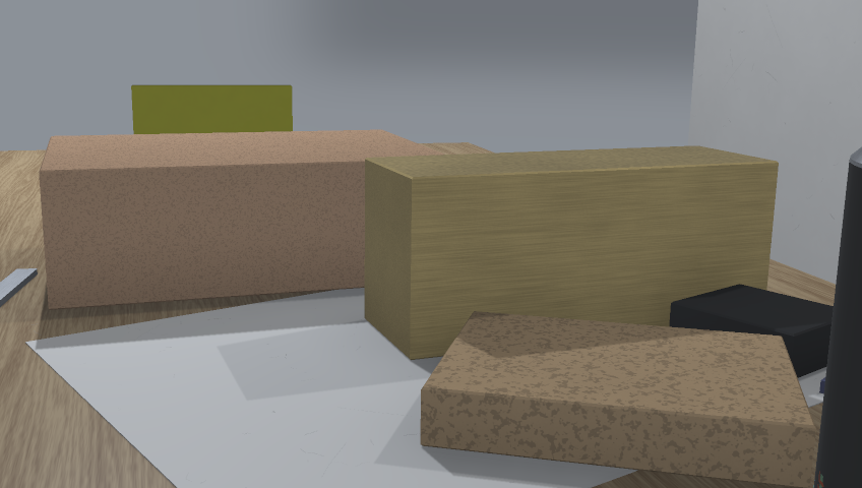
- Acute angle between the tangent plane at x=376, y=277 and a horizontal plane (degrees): 90 degrees
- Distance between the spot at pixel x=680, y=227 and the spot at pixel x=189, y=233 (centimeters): 25.4 cm
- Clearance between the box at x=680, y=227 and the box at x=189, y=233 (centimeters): 5.6 cm
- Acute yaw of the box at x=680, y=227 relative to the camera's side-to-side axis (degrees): 21 degrees
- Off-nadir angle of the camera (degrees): 77 degrees
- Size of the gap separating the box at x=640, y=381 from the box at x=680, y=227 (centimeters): 0.6 cm
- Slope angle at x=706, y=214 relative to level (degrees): 90 degrees
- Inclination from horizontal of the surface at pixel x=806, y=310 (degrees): 0 degrees
